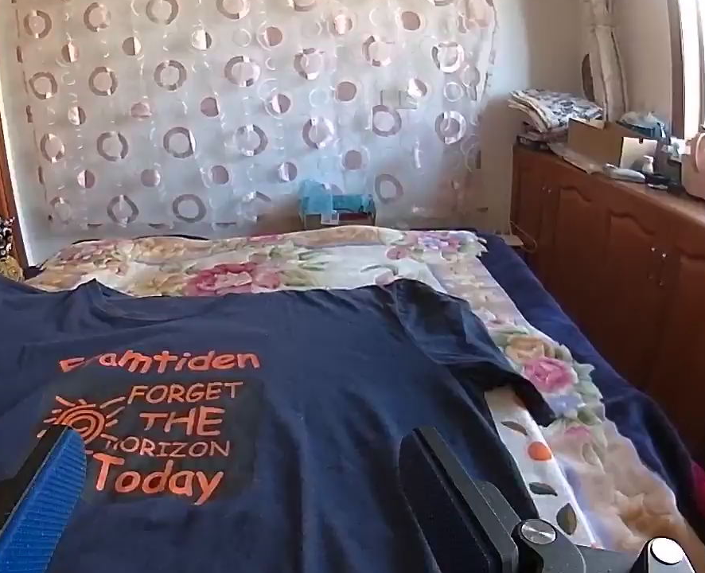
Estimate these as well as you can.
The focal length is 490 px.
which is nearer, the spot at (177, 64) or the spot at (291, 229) spot at (177, 64)
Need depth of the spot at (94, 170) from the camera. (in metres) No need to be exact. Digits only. 2.0
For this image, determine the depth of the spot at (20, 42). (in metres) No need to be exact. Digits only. 1.7
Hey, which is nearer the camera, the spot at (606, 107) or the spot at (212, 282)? spot at (212, 282)
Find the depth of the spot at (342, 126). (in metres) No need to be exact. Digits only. 2.1
